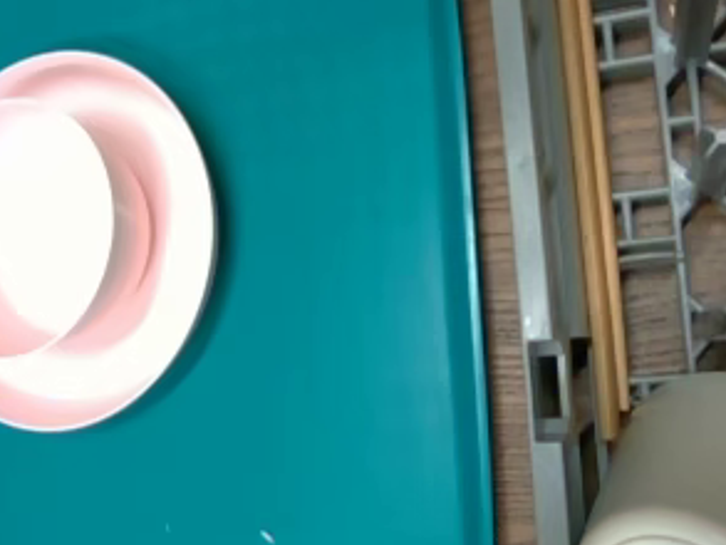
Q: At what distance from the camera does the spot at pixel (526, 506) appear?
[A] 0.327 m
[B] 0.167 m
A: [A] 0.327 m
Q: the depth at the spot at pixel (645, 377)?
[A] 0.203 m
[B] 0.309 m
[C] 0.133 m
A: [B] 0.309 m
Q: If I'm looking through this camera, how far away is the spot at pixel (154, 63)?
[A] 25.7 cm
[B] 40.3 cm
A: [B] 40.3 cm
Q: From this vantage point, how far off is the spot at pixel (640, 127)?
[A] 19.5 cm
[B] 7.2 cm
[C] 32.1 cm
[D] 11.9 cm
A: [C] 32.1 cm
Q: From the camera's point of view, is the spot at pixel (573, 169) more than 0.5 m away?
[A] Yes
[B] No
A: [B] No
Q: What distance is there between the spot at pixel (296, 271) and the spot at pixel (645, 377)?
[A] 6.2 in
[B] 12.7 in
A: [A] 6.2 in
